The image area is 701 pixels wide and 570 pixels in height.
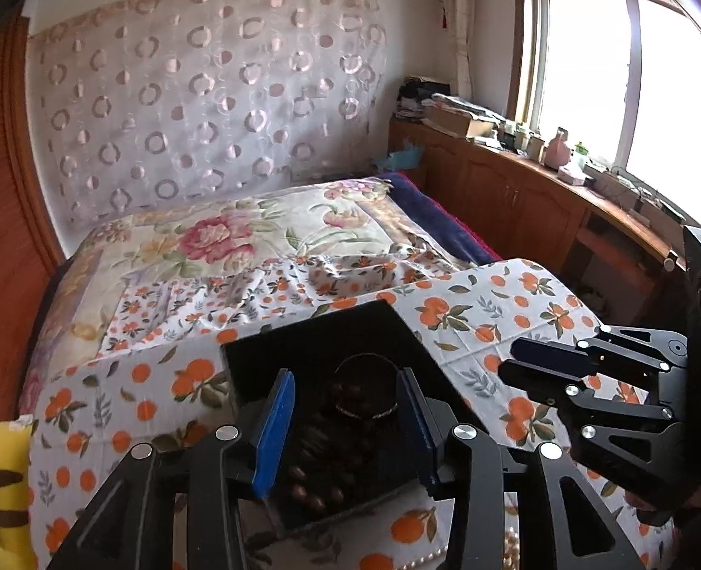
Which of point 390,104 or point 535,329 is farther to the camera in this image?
point 390,104

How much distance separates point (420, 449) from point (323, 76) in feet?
6.715

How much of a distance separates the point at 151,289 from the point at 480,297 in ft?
2.645

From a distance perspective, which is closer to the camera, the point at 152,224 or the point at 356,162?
the point at 152,224

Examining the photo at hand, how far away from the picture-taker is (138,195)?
1479mm

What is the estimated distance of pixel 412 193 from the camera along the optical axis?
1.227m

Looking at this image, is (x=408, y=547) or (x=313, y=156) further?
(x=313, y=156)

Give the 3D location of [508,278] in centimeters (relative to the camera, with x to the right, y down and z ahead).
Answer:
(20.9, -1.0, 35.4)

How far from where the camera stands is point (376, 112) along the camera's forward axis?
73.40 inches

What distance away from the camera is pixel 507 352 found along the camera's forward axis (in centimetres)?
26.1

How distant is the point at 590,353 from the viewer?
131 mm

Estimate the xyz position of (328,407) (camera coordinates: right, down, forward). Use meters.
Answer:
(-0.015, 0.086, 0.196)

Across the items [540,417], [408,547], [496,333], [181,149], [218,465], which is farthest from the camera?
[181,149]

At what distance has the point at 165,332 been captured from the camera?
52.3 centimetres

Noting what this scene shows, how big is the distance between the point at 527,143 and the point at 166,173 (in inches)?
85.93

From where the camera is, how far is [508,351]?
26.2 cm

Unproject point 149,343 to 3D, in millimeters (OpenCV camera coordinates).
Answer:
(-392, 108, 473)

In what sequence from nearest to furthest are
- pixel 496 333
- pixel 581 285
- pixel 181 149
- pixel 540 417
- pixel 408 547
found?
pixel 408 547 < pixel 540 417 < pixel 496 333 < pixel 581 285 < pixel 181 149

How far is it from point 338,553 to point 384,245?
0.830m

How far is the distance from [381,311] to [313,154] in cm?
191.1

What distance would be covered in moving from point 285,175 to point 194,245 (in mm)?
1194

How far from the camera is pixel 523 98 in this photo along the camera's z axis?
1.380 meters

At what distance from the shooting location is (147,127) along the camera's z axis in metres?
1.275
